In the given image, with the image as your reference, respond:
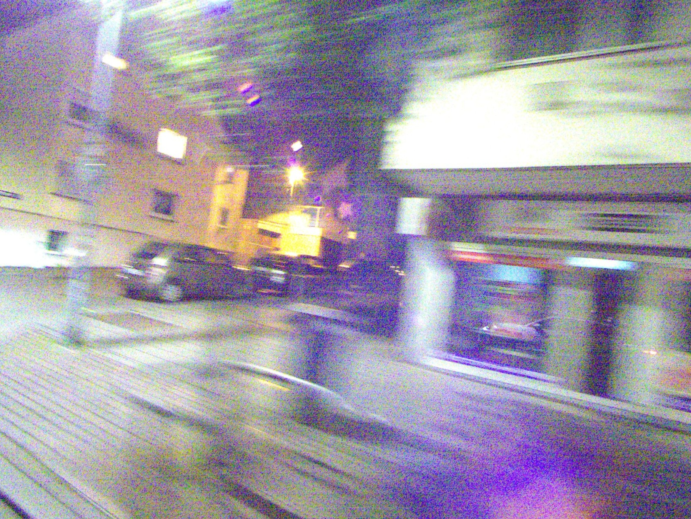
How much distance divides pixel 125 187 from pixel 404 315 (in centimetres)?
1263

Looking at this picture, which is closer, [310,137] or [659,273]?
[310,137]

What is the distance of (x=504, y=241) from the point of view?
6969 mm

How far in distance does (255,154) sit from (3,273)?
13.4 m

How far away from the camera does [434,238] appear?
7.58 meters

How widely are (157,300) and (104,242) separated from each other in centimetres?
839

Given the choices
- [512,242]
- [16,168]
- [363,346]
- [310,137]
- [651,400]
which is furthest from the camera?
[16,168]

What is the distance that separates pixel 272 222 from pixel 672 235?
2552 cm

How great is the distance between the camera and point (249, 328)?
865 centimetres

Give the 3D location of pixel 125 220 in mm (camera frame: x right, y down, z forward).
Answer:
(-9232, -1568, 18314)

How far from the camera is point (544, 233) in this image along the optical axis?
21.5 feet

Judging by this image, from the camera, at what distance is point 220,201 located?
74.4 feet

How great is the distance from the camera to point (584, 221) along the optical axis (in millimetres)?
6263

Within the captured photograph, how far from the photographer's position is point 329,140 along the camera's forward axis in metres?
3.18

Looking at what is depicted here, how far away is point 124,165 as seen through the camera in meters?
18.1

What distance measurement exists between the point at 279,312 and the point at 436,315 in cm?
501

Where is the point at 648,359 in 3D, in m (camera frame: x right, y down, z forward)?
(4.27, 1.35, 5.80)

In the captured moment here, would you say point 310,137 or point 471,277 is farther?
point 471,277

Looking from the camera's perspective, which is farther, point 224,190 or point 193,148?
point 224,190

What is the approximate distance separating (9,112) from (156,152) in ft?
17.5

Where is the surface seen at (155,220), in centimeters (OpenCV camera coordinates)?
(-848, -167, 1948)

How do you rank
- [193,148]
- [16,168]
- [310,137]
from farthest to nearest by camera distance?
[193,148]
[16,168]
[310,137]

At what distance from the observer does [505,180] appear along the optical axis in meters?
6.22
